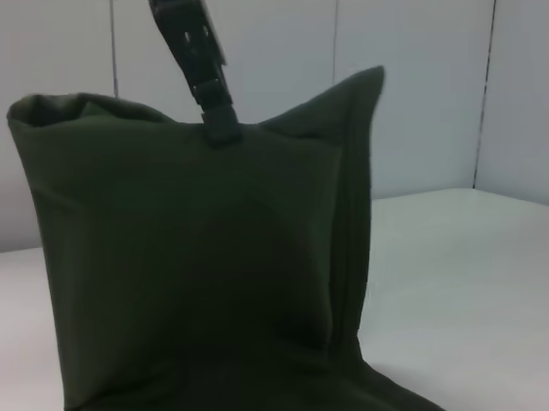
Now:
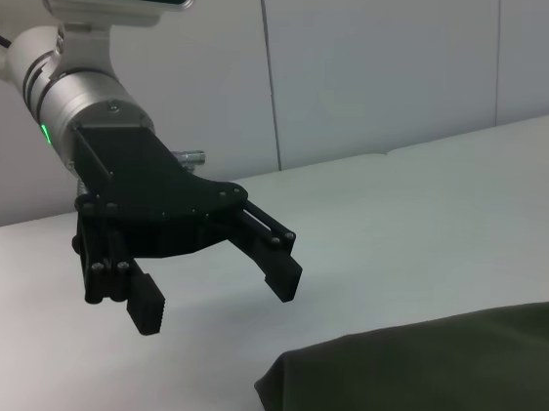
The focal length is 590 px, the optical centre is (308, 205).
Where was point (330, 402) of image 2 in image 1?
out of view
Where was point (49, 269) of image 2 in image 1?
out of view
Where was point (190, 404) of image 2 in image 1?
out of view
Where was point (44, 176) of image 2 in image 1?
out of view
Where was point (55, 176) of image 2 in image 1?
out of view
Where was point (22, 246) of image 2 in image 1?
out of view
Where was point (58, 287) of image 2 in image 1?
out of view
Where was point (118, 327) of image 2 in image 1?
out of view
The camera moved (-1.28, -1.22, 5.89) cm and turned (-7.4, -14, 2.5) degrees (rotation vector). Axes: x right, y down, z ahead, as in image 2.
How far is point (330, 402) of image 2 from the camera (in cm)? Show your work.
Same point in image 1: out of view, so can't triangulate
Depth by eye: about 37.0 cm
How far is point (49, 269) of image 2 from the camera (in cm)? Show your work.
Same point in image 1: out of view, so can't triangulate
Depth by eye: about 61.6 cm
